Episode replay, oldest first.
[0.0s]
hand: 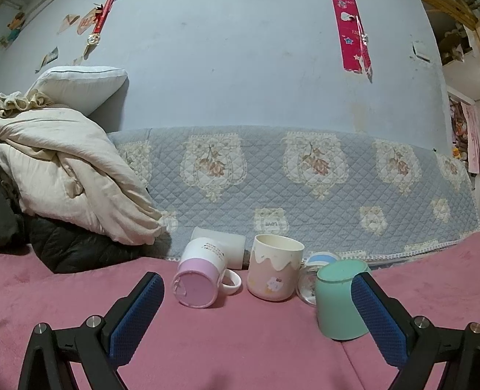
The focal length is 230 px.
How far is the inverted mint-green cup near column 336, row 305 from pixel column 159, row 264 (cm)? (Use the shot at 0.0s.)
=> Around 34.5 centimeters.
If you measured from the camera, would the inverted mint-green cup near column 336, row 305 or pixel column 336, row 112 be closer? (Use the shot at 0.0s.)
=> The inverted mint-green cup near column 336, row 305 is closest.
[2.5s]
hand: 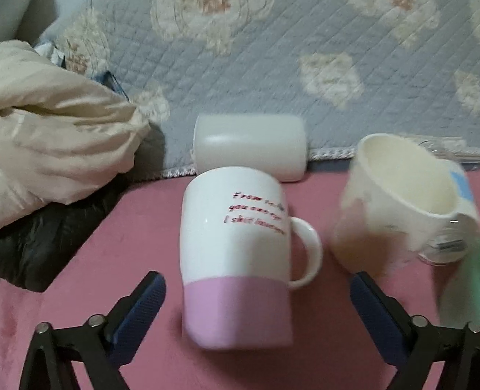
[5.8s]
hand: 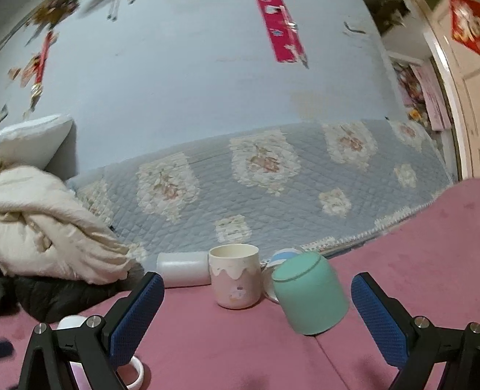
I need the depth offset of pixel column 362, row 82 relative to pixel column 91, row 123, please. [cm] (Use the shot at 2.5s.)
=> Roughly 5.3 centimeters farther from the camera.
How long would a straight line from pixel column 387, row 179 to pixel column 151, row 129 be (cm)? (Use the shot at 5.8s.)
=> The distance is about 79.7 centimeters.
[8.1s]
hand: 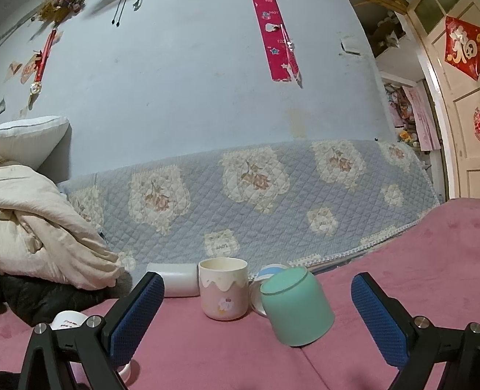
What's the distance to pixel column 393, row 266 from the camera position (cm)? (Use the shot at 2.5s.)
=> It's about 12.6 centimeters away.
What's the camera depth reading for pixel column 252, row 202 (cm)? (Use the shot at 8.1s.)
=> Approximately 63.0 centimeters.
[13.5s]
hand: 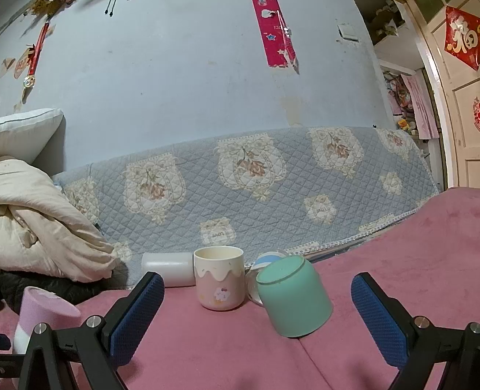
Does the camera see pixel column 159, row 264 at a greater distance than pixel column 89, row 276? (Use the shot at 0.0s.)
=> yes
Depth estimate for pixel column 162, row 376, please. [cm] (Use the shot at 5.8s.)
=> Looks like 18.0 centimeters.
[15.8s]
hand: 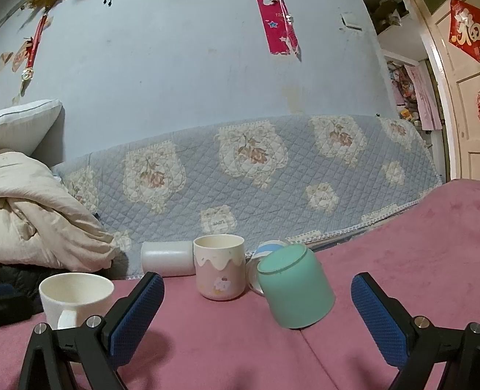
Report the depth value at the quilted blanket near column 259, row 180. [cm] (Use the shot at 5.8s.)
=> Around 61.9 centimeters.
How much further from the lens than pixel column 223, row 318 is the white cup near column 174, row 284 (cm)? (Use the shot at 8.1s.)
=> By about 10.2 centimeters.
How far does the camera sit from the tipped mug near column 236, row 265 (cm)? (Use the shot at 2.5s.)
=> Its depth is about 10.8 centimeters.
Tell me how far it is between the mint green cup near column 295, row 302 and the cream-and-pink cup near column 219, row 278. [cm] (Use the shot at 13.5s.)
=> 12.3 centimeters or so.
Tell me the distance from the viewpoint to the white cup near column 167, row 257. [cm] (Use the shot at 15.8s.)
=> Looks like 42.3 centimeters.
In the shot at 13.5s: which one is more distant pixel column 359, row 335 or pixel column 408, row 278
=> The farther one is pixel column 408, row 278.
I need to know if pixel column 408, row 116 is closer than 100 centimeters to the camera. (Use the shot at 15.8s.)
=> no
